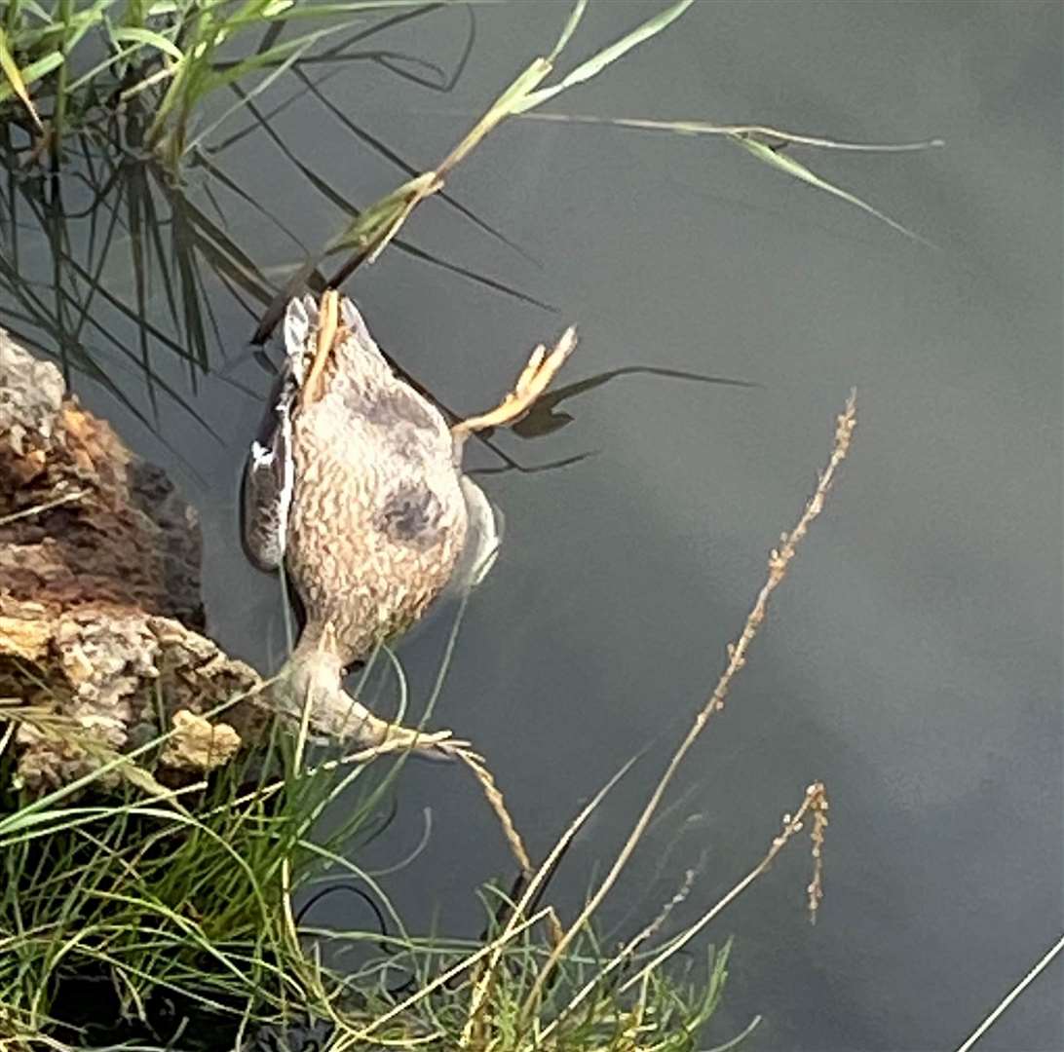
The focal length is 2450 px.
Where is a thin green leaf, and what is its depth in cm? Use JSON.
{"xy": [819, 182], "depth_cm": 201.7}
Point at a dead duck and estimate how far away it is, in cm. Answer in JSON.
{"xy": [364, 501], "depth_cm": 183.6}
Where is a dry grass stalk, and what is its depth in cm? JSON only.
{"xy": [717, 694], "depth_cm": 169.9}
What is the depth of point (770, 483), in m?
2.037
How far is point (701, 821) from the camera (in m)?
1.927
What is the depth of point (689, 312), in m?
2.078
